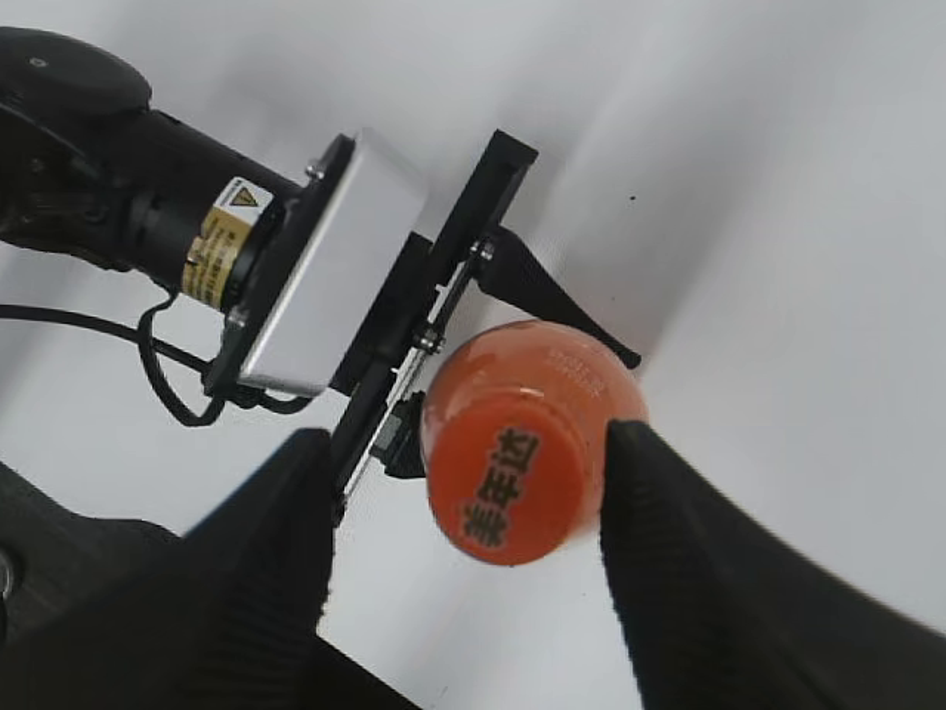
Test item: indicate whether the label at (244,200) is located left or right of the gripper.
left
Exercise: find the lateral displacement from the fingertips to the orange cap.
right: 0.007 meters
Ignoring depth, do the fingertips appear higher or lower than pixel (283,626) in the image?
higher
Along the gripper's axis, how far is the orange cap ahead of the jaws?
0.010 meters
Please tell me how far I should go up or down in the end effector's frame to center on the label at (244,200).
up: 0.009 meters
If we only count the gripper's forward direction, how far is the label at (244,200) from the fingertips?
0.151 meters
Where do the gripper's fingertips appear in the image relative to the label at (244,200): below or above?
below
